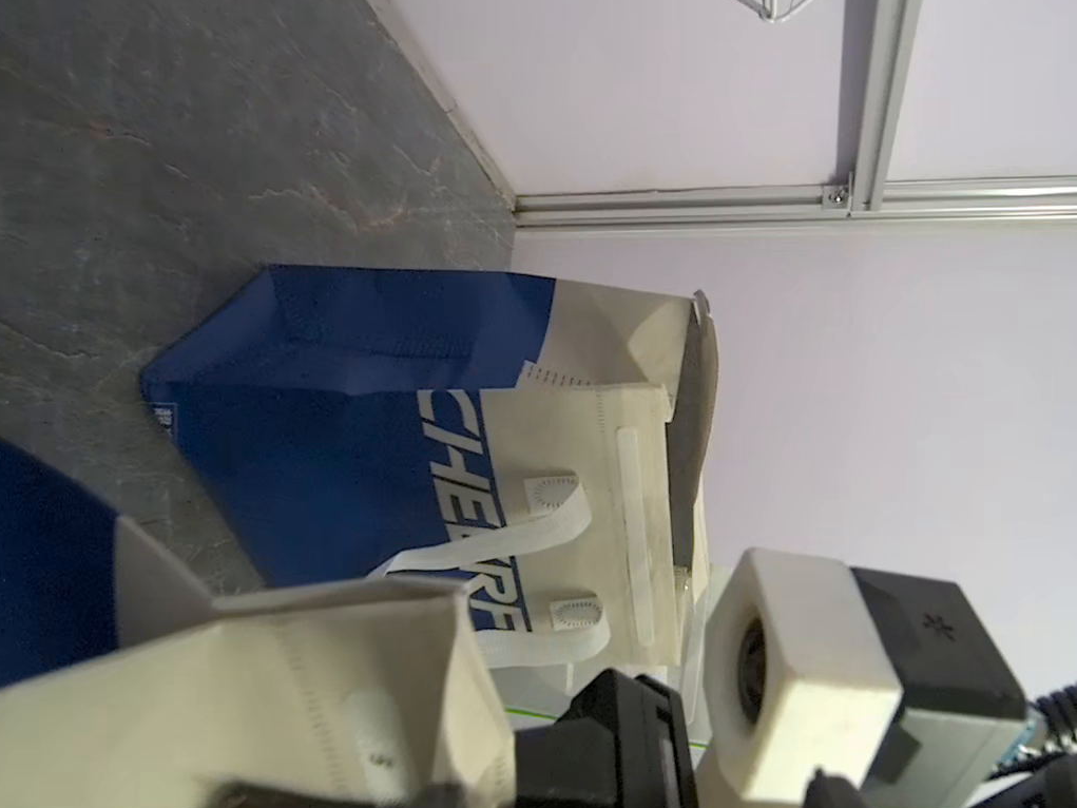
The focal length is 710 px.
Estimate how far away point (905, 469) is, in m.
0.724
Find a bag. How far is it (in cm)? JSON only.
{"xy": [447, 423], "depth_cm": 32.2}
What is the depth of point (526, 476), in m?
0.334
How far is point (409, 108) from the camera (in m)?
0.590
